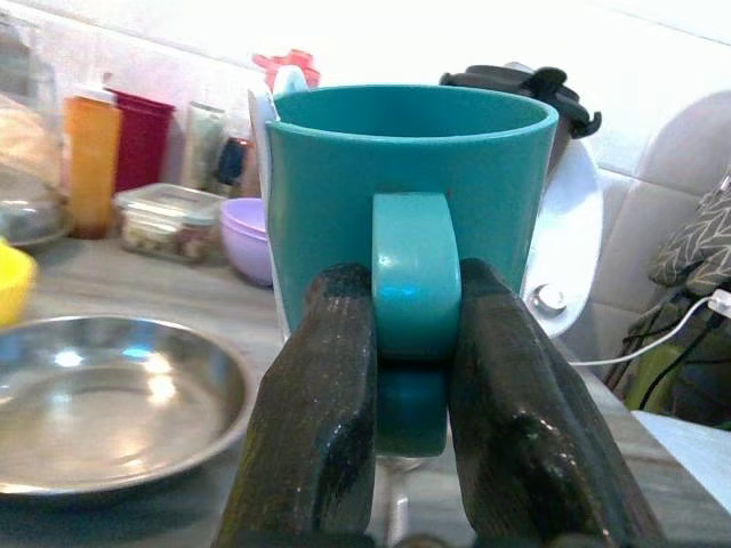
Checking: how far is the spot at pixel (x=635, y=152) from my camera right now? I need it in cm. 77.9 cm
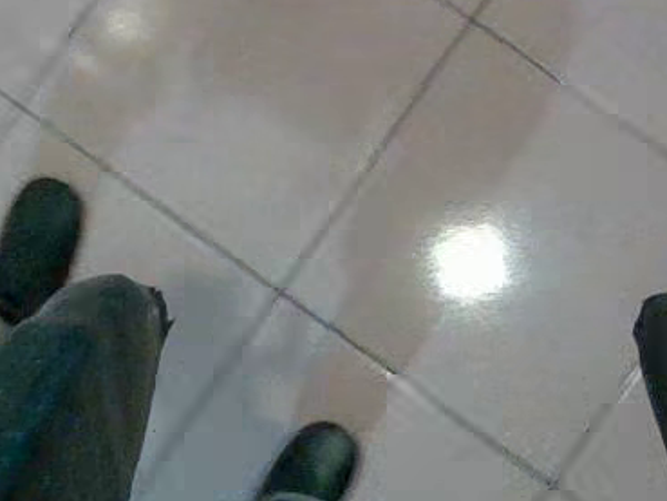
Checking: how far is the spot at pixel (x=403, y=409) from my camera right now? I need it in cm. 61.8 cm
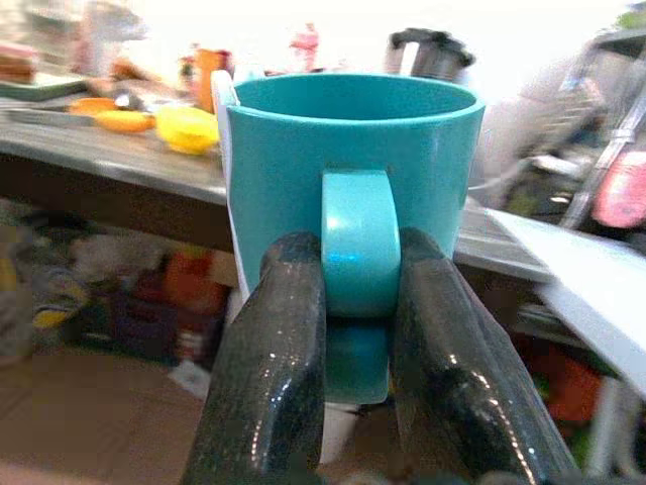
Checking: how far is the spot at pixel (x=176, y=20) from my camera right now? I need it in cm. 104.6 cm
